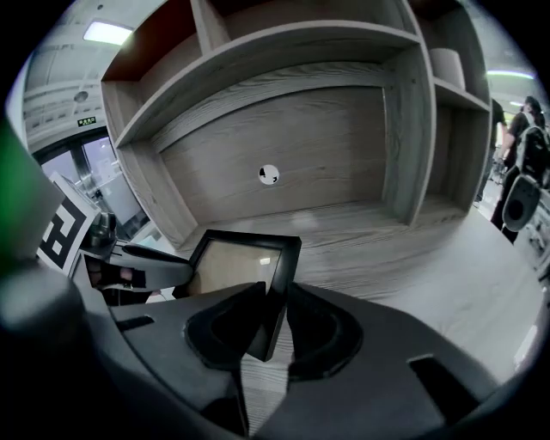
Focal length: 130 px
(1) Range to the spot at (x=274, y=103)? In cm, please.
Solution: roughly 21.9 cm
(2) Range to the spot at (x=236, y=186)? In cm, please.
Solution: roughly 34.8 cm
(3) Range to the spot at (x=201, y=107)? In cm, please.
Solution: roughly 21.5 cm
(4) Range to the spot at (x=245, y=147)? In cm, please.
Solution: roughly 28.3 cm
(5) Range to the spot at (x=320, y=253)? In cm, please.
Solution: roughly 22.8 cm
(6) Range to the spot at (x=341, y=150)? In cm, please.
Solution: roughly 26.2 cm
